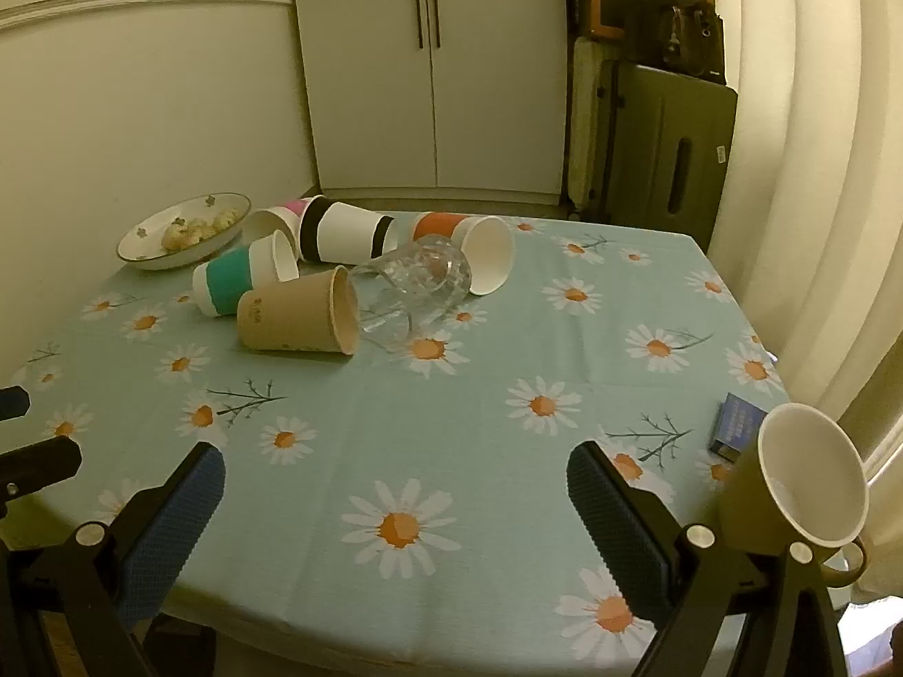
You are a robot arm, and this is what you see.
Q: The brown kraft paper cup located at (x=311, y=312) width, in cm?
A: 5.5 centimeters
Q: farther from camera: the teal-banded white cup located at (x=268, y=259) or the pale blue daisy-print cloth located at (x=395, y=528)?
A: the teal-banded white cup
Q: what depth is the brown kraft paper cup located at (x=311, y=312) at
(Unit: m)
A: 0.307 meters
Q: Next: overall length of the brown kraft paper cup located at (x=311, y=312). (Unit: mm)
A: 99 millimeters
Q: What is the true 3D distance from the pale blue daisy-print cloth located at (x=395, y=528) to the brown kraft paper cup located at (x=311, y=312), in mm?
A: 163 millimeters
